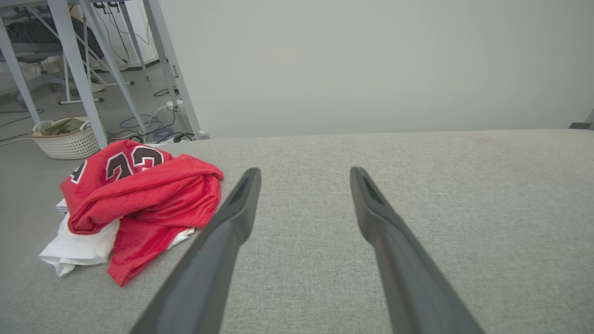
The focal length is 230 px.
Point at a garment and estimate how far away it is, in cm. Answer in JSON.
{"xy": [145, 187], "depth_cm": 25.4}
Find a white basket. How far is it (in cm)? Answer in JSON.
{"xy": [73, 145], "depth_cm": 105.0}
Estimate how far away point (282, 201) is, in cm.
30.6
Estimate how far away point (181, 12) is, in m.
0.55
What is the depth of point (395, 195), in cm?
30.2
